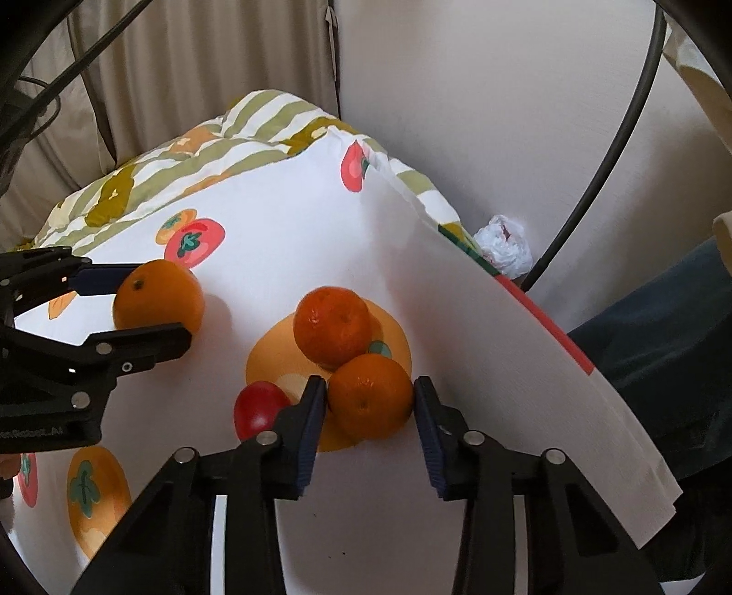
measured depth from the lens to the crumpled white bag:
21.9 inches
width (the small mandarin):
1.4 inches
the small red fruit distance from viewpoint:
4.2 inches
